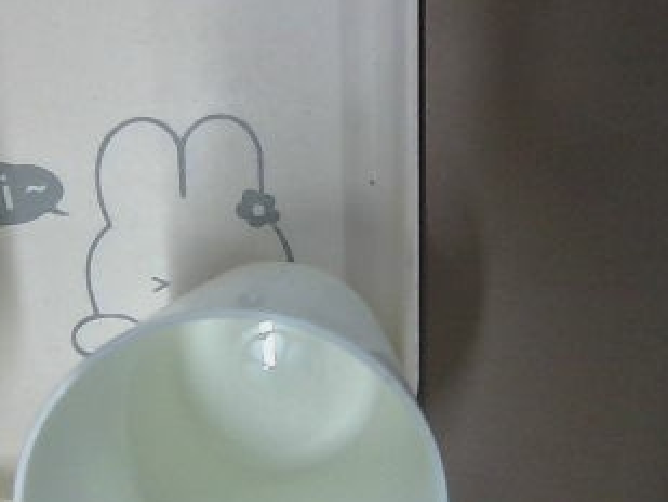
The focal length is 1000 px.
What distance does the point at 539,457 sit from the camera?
0.876 feet

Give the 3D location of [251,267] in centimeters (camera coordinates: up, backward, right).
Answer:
(-0.4, -25.3, -2.0)

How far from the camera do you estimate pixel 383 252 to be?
0.835ft

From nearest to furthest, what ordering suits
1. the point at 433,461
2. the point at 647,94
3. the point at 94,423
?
the point at 433,461 < the point at 94,423 < the point at 647,94

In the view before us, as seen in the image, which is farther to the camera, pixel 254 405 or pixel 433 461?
pixel 254 405

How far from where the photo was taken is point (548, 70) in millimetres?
245

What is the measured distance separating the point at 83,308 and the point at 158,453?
0.143 ft

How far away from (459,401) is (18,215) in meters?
0.123

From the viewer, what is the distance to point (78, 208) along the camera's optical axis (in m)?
0.257

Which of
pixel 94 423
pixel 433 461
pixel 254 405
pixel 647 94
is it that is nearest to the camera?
pixel 433 461

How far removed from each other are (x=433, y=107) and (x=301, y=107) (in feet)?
0.108

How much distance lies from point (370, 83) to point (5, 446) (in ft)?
0.447

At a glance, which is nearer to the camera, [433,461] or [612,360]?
[433,461]

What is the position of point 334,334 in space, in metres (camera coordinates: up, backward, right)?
(-0.014, -0.175, 0.000)

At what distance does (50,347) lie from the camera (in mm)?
265

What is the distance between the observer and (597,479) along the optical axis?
267 millimetres

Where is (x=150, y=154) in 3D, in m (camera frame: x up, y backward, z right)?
(0.024, -0.253, -0.046)

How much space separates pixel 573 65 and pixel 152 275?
11.9cm

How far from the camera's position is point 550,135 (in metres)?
0.249

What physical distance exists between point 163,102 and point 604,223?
11.5cm

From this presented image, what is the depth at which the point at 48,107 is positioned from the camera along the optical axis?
252 millimetres

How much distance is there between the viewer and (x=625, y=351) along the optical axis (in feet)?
0.852
